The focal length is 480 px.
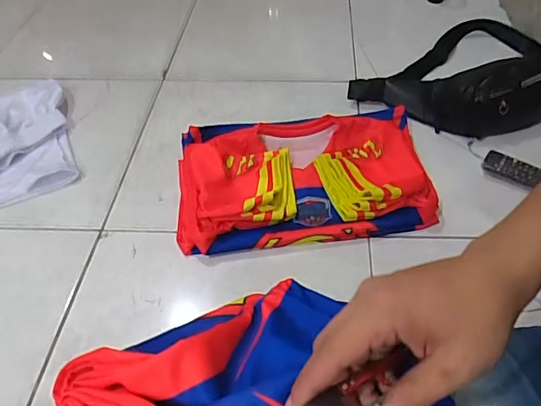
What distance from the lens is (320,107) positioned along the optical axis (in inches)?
35.54

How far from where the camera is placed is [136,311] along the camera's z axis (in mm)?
659

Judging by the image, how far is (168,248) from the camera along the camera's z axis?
0.71 meters

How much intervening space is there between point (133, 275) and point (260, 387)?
0.40 metres

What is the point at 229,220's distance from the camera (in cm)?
68.7

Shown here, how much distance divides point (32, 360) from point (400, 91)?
2.303 feet

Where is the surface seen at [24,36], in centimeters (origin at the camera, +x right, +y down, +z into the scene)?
(-62.6, -42.7, 125.0)

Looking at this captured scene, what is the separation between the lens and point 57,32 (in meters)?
1.25

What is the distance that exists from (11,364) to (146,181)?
0.32m

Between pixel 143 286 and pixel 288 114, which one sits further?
pixel 288 114

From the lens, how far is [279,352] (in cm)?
35.4

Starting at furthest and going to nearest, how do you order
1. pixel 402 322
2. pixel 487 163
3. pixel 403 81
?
pixel 403 81
pixel 487 163
pixel 402 322

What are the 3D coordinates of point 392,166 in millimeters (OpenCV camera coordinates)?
(198, -60, 763)

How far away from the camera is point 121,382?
1.114 feet

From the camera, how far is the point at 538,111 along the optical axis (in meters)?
0.77

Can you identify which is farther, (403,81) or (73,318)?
(403,81)

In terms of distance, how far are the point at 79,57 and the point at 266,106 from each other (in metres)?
0.61

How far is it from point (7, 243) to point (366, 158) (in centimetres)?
56.3

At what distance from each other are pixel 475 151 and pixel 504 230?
0.52 metres

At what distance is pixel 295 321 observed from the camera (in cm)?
37.2

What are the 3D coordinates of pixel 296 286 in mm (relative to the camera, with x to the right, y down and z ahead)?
(22, 70, 406)

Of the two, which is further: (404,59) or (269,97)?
(404,59)

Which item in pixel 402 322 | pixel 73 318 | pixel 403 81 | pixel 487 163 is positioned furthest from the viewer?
pixel 403 81
